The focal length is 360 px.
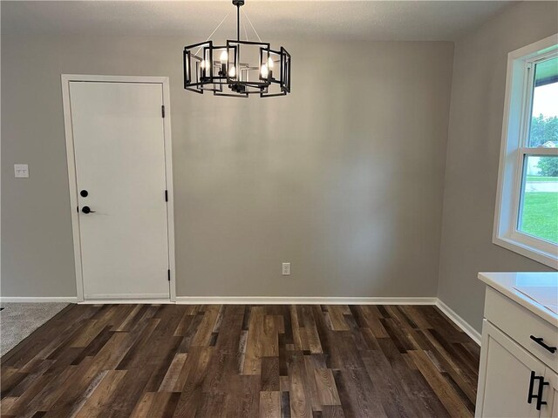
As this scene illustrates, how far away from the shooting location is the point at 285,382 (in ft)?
7.54

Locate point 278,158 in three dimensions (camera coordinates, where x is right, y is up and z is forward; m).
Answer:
(0.00, 0.48, 3.32)

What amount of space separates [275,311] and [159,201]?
1.52m

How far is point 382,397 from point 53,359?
89.6 inches

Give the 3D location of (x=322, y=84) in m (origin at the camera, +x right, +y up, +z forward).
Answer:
(0.39, 1.13, 3.24)

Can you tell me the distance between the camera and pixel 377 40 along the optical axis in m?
3.18

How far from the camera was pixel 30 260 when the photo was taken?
11.3 feet

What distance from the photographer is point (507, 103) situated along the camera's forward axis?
2.45m

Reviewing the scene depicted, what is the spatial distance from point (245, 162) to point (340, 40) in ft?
4.55

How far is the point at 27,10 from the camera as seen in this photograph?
2.61 m

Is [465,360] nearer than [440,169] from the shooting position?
Yes

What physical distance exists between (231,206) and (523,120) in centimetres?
241

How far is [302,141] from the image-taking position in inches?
130

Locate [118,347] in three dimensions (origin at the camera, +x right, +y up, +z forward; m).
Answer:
(-1.23, -1.06, 2.71)

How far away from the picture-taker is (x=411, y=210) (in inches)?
134

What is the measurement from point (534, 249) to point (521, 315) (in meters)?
1.12

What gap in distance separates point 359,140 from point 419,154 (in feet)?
1.91

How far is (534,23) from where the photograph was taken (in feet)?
7.25

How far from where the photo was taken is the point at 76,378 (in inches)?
91.9

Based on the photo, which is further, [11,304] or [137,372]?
[11,304]

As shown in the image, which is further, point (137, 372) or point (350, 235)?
point (350, 235)
